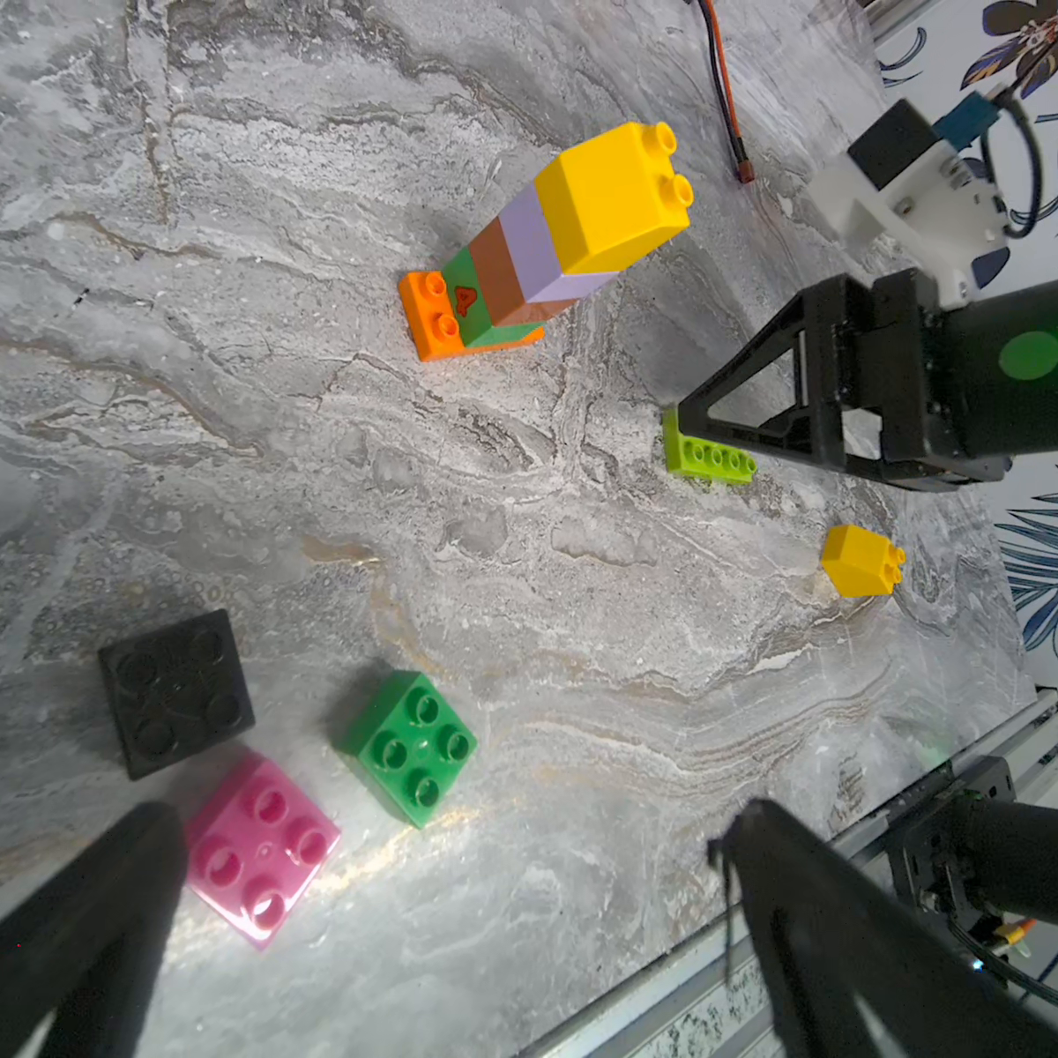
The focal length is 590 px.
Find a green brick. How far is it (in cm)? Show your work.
Location: (411, 743)
Edges: (369, 704), (454, 781)
Span in pixels = sqrt((454 - 369)^2 + (781 - 704)^2) = 115 px
Real span: about 3.6 cm
Depth = focal length * real span / span in pixels = 590 * 3.6 / 115 = 18.5 cm
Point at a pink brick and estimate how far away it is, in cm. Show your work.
Location: (257, 839)
Edges: (207, 804), (305, 890)
Span in pixels = sqrt((305 - 207)^2 + (890 - 804)^2) = 130 px
Real span: about 3.5 cm
Depth = focal length * real span / span in pixels = 590 * 3.5 / 130 = 15.9 cm
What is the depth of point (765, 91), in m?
0.471
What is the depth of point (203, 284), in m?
0.194
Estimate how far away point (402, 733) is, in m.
0.186
